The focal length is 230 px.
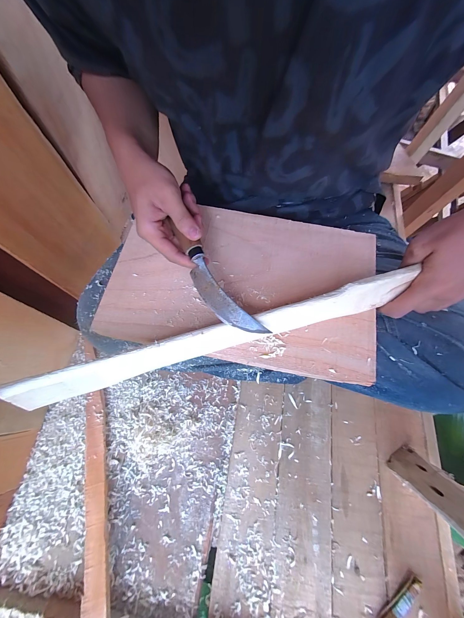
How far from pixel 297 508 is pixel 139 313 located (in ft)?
1.332

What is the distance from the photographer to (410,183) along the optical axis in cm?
63.4

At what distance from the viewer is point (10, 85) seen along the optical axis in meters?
0.282

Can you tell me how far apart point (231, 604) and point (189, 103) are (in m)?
0.638

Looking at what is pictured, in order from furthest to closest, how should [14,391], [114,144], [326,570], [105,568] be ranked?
[326,570]
[105,568]
[114,144]
[14,391]

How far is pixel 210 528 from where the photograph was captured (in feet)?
1.205

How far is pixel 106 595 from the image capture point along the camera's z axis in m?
0.299

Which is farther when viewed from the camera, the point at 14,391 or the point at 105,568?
the point at 105,568

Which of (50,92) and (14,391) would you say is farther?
(50,92)

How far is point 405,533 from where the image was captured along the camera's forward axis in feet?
1.223

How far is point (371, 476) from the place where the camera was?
0.406 metres

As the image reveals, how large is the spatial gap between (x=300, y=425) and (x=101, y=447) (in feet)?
1.138

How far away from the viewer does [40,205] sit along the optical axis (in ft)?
1.117

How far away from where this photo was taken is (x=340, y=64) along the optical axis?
167mm

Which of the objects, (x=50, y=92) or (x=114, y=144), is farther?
(x=50, y=92)

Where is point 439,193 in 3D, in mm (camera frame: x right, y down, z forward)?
(484, -270, 552)

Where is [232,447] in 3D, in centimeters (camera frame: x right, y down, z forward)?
(0.1, 24.7, 41.2)

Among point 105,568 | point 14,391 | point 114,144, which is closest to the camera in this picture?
point 14,391

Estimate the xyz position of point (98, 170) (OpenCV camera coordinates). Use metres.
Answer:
(-0.263, -0.272, 0.458)

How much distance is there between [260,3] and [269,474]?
541 mm

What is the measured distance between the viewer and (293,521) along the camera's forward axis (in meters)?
0.374

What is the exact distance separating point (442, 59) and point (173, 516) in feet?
2.017

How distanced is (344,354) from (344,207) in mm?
240
